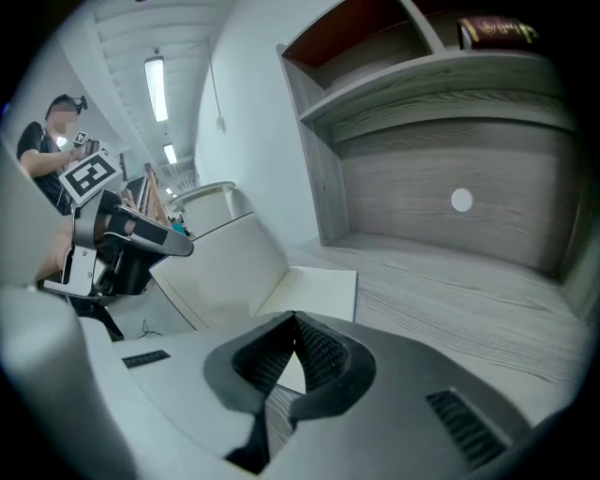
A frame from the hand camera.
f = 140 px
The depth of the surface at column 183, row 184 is 294.8 cm.
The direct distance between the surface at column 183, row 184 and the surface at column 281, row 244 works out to 387.0 cm.
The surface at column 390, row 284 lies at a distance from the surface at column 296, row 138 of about 55.0 cm.
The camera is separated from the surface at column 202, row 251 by 17.3 cm.
